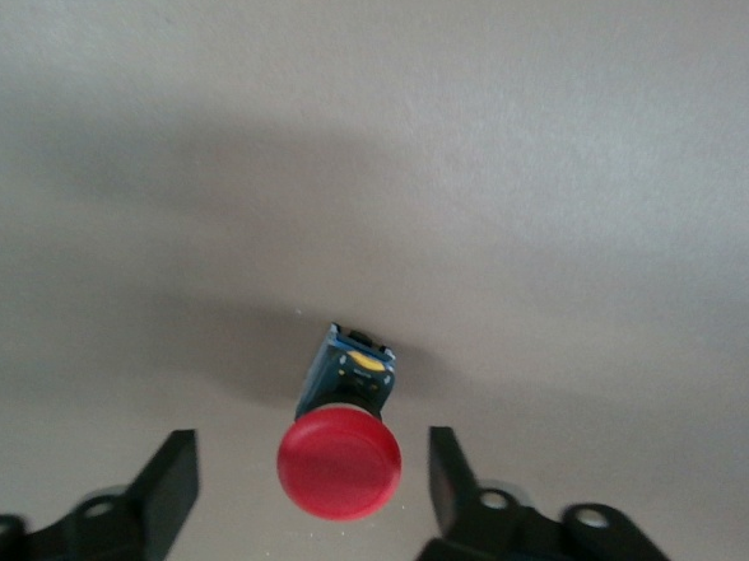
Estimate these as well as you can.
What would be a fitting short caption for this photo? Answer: Gripper above a red button
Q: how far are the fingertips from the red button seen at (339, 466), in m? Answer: Approximately 0.018 m
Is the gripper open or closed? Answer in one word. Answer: Open
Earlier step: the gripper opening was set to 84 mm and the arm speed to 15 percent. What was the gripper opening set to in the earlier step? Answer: The gripper opening was set to 84 mm.
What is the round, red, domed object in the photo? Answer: It is a large push button.
